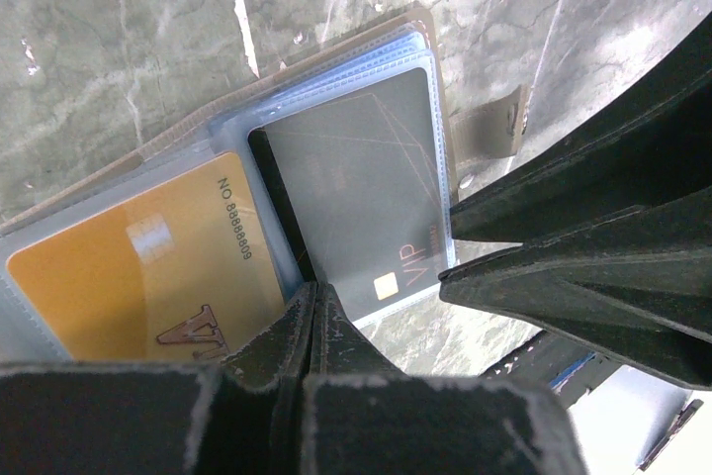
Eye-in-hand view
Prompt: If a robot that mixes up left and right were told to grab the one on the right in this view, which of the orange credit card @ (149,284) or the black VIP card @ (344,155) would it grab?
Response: The orange credit card

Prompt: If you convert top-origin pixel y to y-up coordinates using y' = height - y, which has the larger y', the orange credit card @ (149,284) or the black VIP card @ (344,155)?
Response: The black VIP card

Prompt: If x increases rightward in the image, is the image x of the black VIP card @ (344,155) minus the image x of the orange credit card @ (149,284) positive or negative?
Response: Positive

